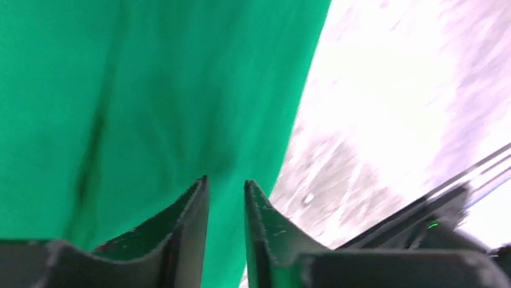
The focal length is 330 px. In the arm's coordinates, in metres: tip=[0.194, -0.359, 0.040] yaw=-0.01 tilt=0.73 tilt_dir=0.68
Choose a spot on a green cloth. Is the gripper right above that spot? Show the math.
Green cloth: pixel (140, 68)
Spot straight below the gripper: (198, 163)
Error right in the picture ≈ -0.026 m
Error up in the picture ≈ 0.052 m
Picture right, in the arm's axes = (cos(yaw), sin(yaw)) = (cos(-0.01), sin(-0.01)) = (1.000, -0.010)
Picture up, in the arm's axes = (-sin(yaw), cos(yaw)) = (0.010, 1.000)
Move = error right × picture right + error up × picture up = -0.026 × (1.000, -0.010) + 0.052 × (0.010, 1.000) = (-0.025, 0.052) m
New position = tip + move = (0.194, -0.359) + (-0.025, 0.052) = (0.169, -0.307) m
Distance to move = √((-0.025)² + 0.052²) = 0.058 m
Lined up (within 0.02 m)? 0.058 ≥ 0.02, so no
